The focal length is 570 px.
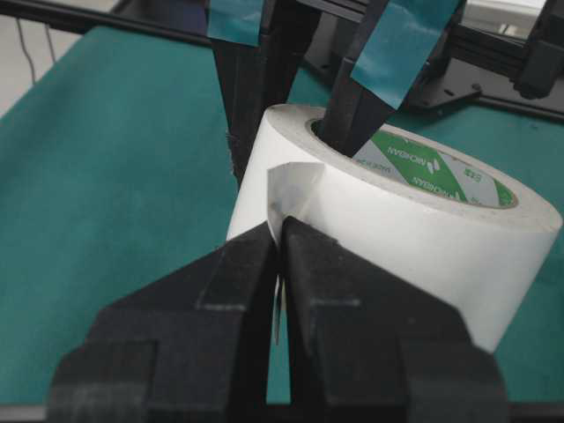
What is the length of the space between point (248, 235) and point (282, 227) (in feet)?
0.036

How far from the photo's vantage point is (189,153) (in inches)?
16.91

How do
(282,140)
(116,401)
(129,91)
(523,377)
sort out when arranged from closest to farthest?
1. (116,401)
2. (282,140)
3. (523,377)
4. (129,91)

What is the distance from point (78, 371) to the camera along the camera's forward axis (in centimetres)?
7.9

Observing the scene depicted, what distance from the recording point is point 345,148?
195mm

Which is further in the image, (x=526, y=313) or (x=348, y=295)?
(x=526, y=313)

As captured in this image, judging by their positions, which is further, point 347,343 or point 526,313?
point 526,313

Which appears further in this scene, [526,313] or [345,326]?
[526,313]

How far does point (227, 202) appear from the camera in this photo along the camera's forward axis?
15.66 inches

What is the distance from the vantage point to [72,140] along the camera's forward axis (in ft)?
1.402

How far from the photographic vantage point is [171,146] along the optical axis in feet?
1.421

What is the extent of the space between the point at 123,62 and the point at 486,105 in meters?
0.328

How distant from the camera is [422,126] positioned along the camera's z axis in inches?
19.12

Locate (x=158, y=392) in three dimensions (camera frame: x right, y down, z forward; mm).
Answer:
(-17, 23, 78)

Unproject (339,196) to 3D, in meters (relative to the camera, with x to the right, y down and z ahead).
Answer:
(0.016, -0.006, 0.153)

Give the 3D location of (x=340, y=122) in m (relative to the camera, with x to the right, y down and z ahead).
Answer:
(0.020, -0.033, 0.192)

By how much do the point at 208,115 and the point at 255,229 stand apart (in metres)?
0.329

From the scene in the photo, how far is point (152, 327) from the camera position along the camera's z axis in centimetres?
8.2

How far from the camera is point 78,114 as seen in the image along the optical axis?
1.476 ft

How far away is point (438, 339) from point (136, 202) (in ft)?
1.090

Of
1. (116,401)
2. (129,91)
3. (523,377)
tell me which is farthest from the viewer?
(129,91)

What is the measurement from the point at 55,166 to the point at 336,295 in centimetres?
35.8

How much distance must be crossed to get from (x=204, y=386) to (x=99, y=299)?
0.273 meters
